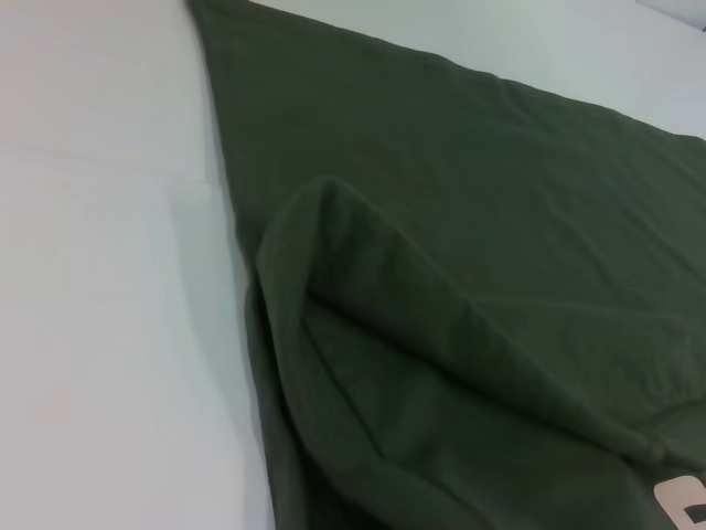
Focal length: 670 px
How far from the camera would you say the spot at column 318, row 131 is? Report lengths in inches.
14.4 in.
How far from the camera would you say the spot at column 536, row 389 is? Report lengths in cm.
27.6 cm.
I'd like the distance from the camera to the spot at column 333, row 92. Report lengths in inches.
15.9 in.
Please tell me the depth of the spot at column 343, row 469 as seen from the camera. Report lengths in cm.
22.4 cm.
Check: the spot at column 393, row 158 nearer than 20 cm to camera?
No.
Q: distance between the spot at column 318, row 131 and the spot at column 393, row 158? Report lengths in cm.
4.6 cm.
